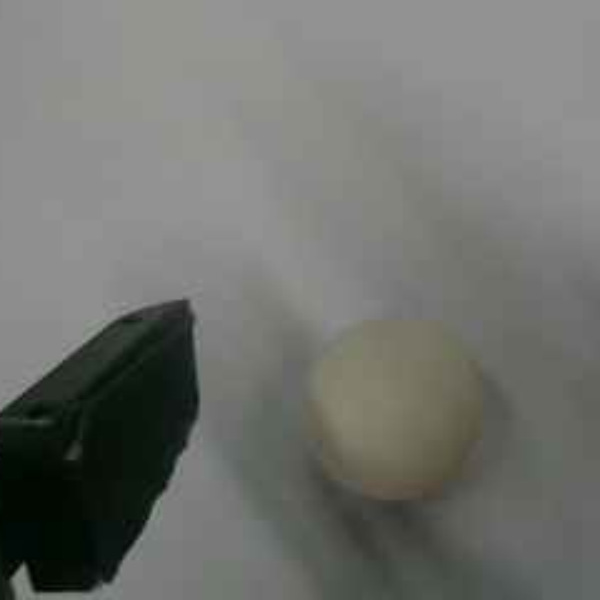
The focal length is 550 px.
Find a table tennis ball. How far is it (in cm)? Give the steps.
Pixel: (396, 393)
Edges: (395, 321), (395, 498)
Size in pixels = 498 - 321 = 177 px
True size ~ 3.8 cm
Depth = focal length * true size / size in pixels = 550 * 3.8 / 177 = 11.8 cm
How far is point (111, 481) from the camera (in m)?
0.07
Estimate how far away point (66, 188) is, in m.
0.16
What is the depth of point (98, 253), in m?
0.15
